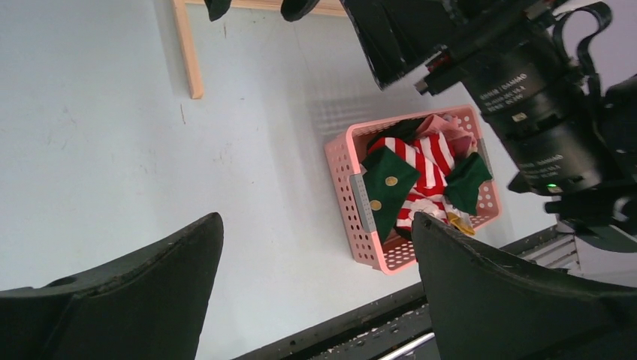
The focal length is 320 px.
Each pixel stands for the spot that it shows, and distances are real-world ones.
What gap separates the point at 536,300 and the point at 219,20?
49.3 centimetres

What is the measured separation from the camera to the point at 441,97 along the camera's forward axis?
66.2 cm

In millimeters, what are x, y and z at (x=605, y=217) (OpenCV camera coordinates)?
(194, 24, 217)

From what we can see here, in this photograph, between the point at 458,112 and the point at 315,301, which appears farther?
the point at 458,112

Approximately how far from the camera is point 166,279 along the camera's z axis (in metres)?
0.09

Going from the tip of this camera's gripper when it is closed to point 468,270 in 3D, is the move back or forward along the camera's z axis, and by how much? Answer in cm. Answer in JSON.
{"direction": "back", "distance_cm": 5.7}

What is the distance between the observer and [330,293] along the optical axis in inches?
18.89

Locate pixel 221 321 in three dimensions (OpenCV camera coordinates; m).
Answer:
(-0.122, 0.175, 0.400)

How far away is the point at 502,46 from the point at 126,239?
39.5 centimetres

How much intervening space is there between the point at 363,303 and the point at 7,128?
49.1 cm

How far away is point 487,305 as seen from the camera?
3.25 inches

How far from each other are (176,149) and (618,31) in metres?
0.95

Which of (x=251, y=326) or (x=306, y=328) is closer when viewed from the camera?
(x=251, y=326)

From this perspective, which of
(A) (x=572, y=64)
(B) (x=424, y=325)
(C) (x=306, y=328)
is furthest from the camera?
(B) (x=424, y=325)

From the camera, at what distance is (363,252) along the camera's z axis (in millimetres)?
474

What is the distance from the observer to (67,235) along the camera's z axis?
0.34m

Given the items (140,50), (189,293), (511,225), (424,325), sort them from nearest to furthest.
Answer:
(189,293) < (140,50) < (424,325) < (511,225)

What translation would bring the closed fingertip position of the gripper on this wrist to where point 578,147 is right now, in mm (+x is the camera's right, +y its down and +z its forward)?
(163, -39, 51)

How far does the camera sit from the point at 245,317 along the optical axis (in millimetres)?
415

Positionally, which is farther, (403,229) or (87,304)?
(403,229)

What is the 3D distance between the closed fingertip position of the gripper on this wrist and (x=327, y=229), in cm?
34.6

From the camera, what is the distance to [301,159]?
1.587 feet

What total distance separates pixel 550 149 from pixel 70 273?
44.4cm

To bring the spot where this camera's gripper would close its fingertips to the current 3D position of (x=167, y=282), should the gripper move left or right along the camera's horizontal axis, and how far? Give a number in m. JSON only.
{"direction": "left", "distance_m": 0.043}

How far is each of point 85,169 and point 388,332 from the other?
0.48 m

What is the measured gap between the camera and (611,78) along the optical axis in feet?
2.43

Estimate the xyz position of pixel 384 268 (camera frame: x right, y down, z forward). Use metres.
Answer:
(0.085, 0.116, 0.429)
